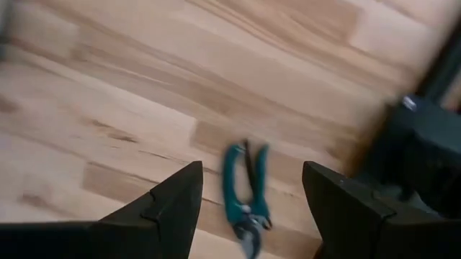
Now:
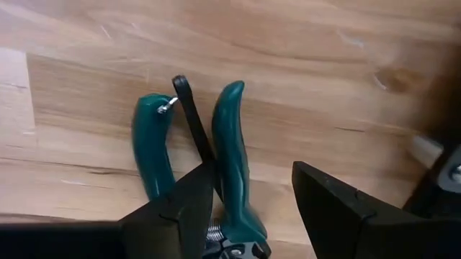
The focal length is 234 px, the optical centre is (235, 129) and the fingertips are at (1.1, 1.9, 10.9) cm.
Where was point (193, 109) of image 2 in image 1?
[248, 154]
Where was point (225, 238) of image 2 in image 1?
[250, 212]
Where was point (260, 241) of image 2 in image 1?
[267, 217]
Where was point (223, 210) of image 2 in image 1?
[254, 197]
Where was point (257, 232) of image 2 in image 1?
[268, 211]
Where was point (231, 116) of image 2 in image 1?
[264, 156]
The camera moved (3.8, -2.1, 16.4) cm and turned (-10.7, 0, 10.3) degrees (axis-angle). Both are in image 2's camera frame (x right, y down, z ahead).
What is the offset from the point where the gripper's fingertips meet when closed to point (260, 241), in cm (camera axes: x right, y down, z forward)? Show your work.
Match in image 1: (267, 217)
Lens distortion: small
Without the rotation = (267, 217) rotated by (10.7, 0, -10.3) degrees = (276, 163)
Parallax in y = 163 - 241 = -78 px
Pixels from centre = 163 - 129 = 34 px
Depth = (focal length × move down - pixels from centre × move ahead) / parallax = (234 × (-2.1) - 34 × 16.4) / (-78) = (-491.4 - 557.6) / (-78) = -1049 / (-78) = 13.4 cm
Right of the camera = (x - centre x) × depth / focal length = (260 - 235) × 13.4 / 234 = 1.4 cm
Down from the camera = (y - centre y) × depth / focal length = (241 - 129) × 13.4 / 234 = 6.4 cm
Offset = (right, down, depth) - fingertips = (1.4, 6.4, 13.4) - (1.1, 1.9, 10.9) = (0.3, 4.5, 2.5) cm
Between the fingers? no
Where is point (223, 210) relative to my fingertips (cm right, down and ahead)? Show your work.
Match in image 1: (254, 197)
Lens distortion: small
Without the rotation = (254, 197) rotated by (10.7, 0, -10.3) degrees = (261, 147)
Parallax in y = 147 - 210 = -63 px
Pixels from centre = 147 - 129 = 18 px
Depth = (focal length × move down - pixels from centre × move ahead) / parallax = (234 × (-2.1) - 18 × 16.4) / (-63) = (-491.4 - 295.2) / (-63) = -786.6 / (-63) = 12.5 cm
Right of the camera = (x - centre x) × depth / focal length = (223 - 235) × 12.5 / 234 = -0.6 cm
Down from the camera = (y - centre y) × depth / focal length = (210 - 129) × 12.5 / 234 = 4.3 cm
Offset = (right, down, depth) - fingertips = (-0.6, 4.3, 12.5) - (1.1, 1.9, 10.9) = (-1.7, 2.4, 1.6) cm
Between the fingers? no
